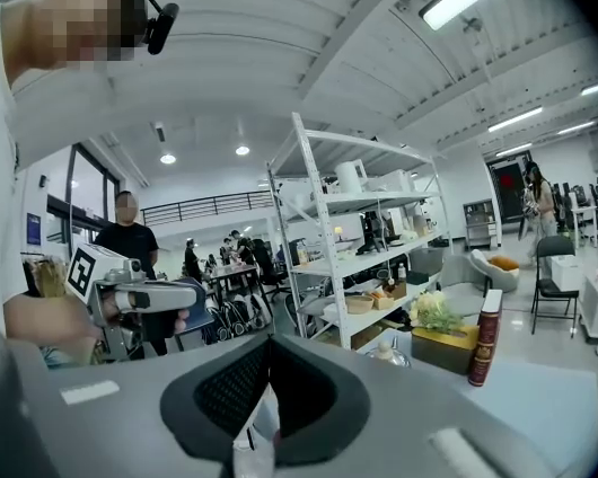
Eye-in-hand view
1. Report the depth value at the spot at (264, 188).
Approximately 732.5cm.
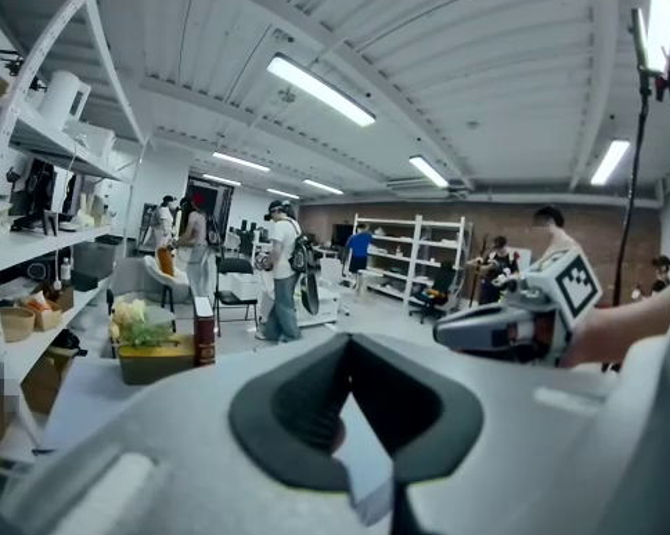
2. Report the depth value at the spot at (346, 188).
Approximately 490.1cm.
